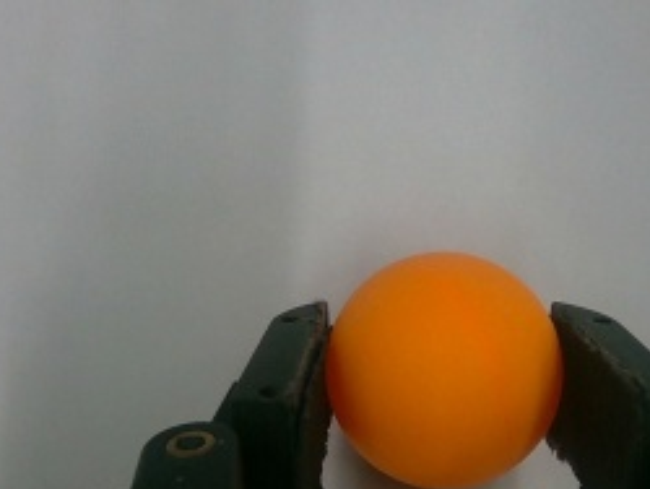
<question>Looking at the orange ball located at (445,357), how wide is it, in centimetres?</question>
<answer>Somewhere near 3.4 centimetres.</answer>
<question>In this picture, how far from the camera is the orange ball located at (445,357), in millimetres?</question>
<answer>75 millimetres or so.</answer>
